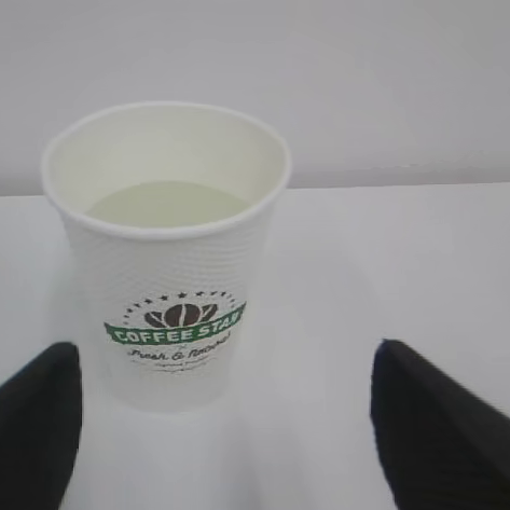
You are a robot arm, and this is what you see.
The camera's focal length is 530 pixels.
**What's your best estimate of how long the paper cup is? Tell me briefly.**
11.4 centimetres.

**depth of the paper cup
Tell me briefly.**
That's 17.4 centimetres.

